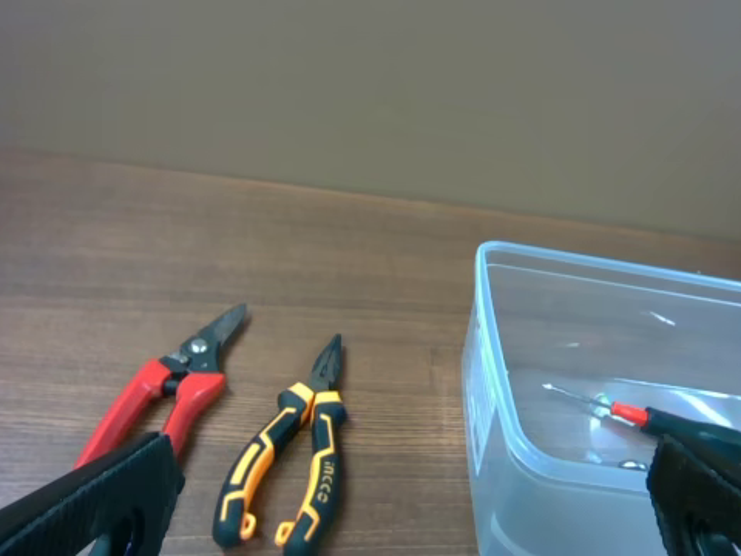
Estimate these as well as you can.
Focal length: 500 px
**left or right to line up w/ the screwdriver? Tell me briefly.**
The answer is right.

**How far in the gripper's pointing direction does the screwdriver lie beyond the fingertips? Tell me briefly.**
Around 19.8 centimetres to go.

